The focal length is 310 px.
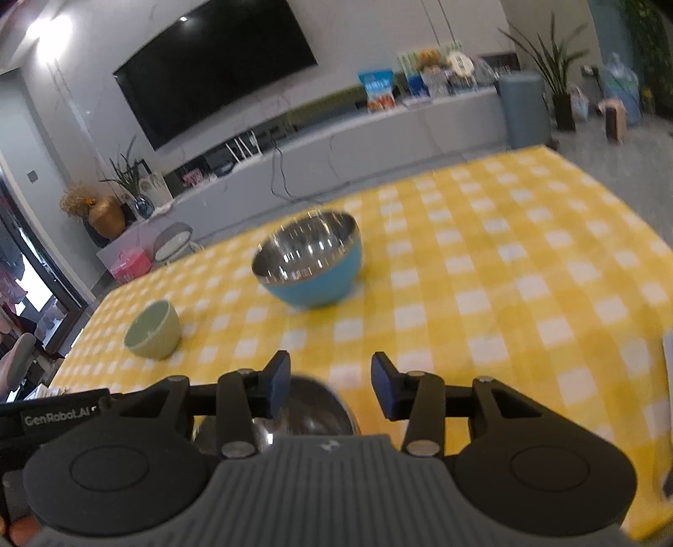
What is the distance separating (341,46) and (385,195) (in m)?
1.43

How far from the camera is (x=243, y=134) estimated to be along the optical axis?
67.45 inches

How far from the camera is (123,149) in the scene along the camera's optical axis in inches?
68.20

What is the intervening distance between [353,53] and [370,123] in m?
0.46

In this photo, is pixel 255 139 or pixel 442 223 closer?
pixel 442 223

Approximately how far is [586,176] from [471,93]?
4.222 ft

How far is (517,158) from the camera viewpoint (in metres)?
0.44

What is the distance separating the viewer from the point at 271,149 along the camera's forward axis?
5.541ft

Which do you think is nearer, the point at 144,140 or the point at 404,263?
the point at 404,263

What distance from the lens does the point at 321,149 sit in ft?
5.05

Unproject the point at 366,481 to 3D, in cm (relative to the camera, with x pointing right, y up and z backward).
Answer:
(0.6, -3.6, -4.8)

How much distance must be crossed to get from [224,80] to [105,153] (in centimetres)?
114.0

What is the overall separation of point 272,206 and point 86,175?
1.72 metres

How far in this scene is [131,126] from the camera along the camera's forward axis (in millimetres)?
1623

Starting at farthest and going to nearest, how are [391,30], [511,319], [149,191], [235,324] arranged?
[149,191] > [391,30] > [235,324] > [511,319]

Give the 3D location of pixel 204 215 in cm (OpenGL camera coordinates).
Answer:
(-79.7, 42.7, -183.0)

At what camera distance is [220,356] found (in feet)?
1.17

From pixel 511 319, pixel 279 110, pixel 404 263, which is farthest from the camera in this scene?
pixel 279 110

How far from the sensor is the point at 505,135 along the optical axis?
1.36 metres

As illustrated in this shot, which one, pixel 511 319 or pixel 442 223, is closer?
pixel 511 319

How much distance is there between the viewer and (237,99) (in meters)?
1.52

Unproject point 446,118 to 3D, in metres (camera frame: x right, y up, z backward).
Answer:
(0.581, 0.837, -1.365)

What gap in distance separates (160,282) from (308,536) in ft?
2.28
